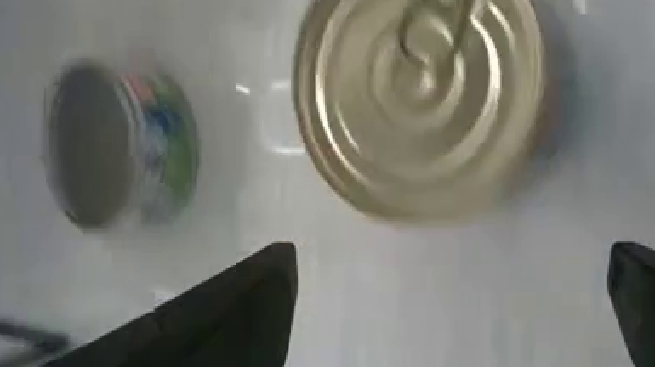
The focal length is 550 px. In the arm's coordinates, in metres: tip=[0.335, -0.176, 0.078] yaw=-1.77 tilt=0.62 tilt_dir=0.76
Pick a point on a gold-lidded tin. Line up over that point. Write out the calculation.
Gold-lidded tin: at (375, 126)
Going straight down, the gripper lands at: (564, 224)
Offset right in the picture ≈ -0.047 m
Offset up in the picture ≈ 0.031 m
Picture right, in the arm's axes = (cos(yaw), sin(yaw)) = (cos(-1.77), sin(-1.77)) = (-0.198, -0.980)
Picture up, in the arm's axes = (-sin(yaw), cos(yaw)) = (0.980, -0.198)
Move = offset right × picture right + offset up × picture up = -0.047 × (-0.198, -0.980) + 0.031 × (0.980, -0.198) = (0.040, 0.040) m
New position = tip + move = (0.335, -0.176) + (0.040, 0.040) = (0.375, -0.136) m
Length of the move = √(0.040² + 0.040²) = 0.057 m
Already lined up (within 0.02 m)? 0.057 ≥ 0.02, so no
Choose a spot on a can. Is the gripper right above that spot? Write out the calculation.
Can: at (121, 146)
Going straight down, the gripper lands at: (564, 224)
Offset right in the picture ≈ -0.195 m
Offset up in the picture ≈ 0.029 m
Picture right, in the arm's axes = (cos(yaw), sin(yaw)) = (cos(-1.77), sin(-1.77)) = (-0.198, -0.980)
Picture up, in the arm's axes = (-sin(yaw), cos(yaw)) = (0.980, -0.198)
Move = offset right × picture right + offset up × picture up = -0.195 × (-0.198, -0.980) + 0.029 × (0.980, -0.198) = (0.067, 0.185) m
New position = tip + move = (0.335, -0.176) + (0.067, 0.185) = (0.402, 0.009) m
Length of the move = √(0.067² + 0.185²) = 0.197 m
Lined up (within 0.02 m)? 0.197 ≥ 0.02, so no
